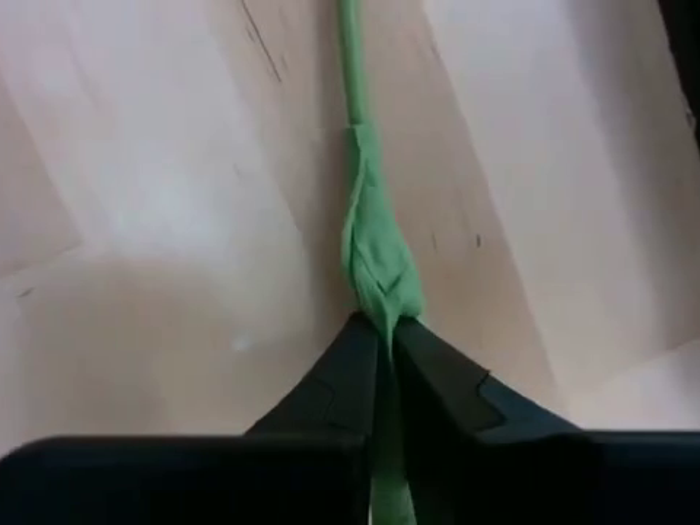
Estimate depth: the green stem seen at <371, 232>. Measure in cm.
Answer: 9.8cm
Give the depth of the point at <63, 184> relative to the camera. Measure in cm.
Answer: 9.4cm
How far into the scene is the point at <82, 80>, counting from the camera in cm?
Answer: 9.1cm
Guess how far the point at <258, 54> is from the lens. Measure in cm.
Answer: 9.4cm
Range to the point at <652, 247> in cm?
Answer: 10.8cm
